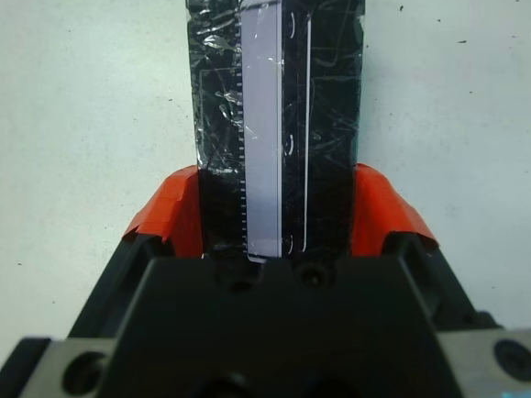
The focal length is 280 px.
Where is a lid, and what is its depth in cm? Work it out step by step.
Position in the image: (274, 75)
Edge pixels: (194, 114), (358, 114)
Apparent size = 358 - 194 = 164 px
True size: about 6.0 cm
Depth = focal length * true size / apparent size = 280 * 6.0 / 164 = 10.2 cm
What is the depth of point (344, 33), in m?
0.09
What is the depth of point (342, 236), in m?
0.11
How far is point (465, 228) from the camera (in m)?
0.15
